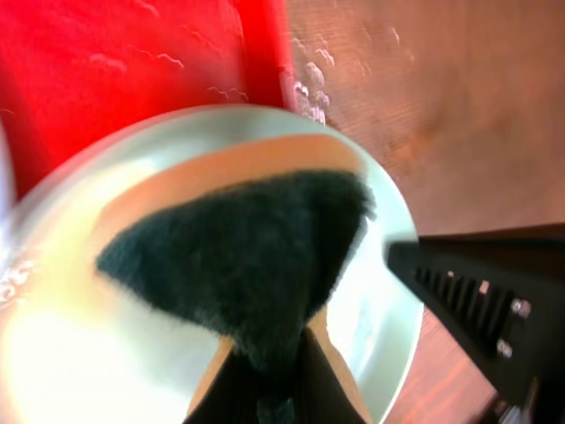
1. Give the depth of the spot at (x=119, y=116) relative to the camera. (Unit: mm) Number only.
130
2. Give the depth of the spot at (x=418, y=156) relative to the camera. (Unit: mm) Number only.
252
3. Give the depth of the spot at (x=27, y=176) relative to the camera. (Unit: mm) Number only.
115
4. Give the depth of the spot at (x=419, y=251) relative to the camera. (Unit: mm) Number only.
161
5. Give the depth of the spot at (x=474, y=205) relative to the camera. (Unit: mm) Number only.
315
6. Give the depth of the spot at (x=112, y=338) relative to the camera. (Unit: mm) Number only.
126
